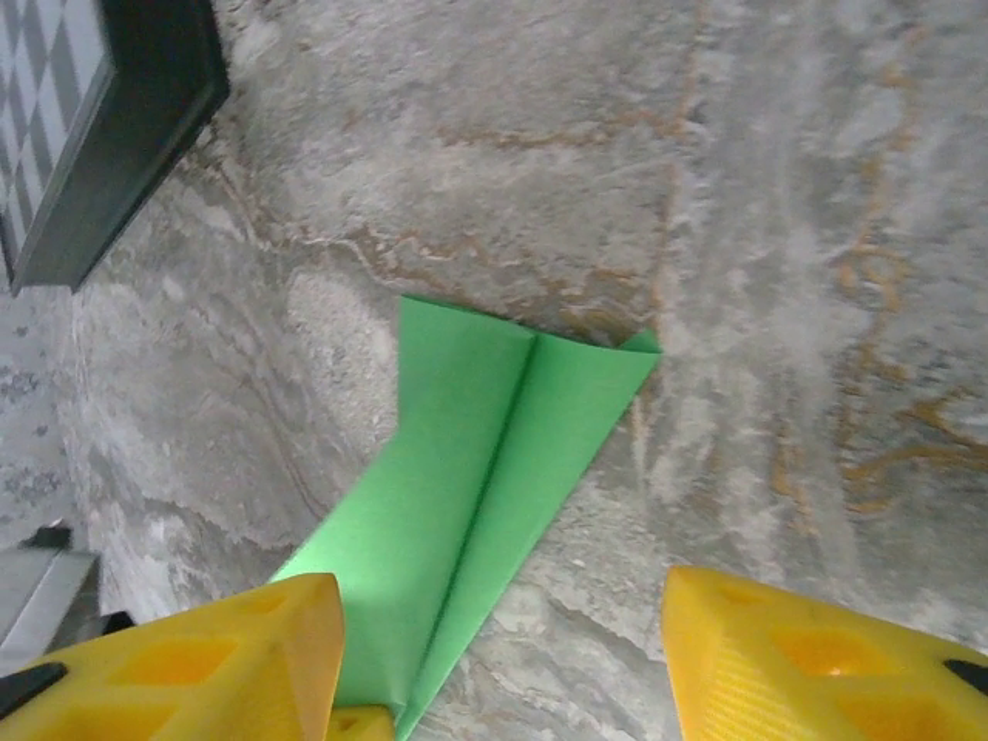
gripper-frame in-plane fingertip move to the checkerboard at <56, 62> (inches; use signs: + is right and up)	[-8.3, 3.3]
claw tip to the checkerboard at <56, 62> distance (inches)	13.4
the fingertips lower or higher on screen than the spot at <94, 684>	higher
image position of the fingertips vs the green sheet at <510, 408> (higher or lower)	lower
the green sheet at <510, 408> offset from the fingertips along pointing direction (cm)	7.2
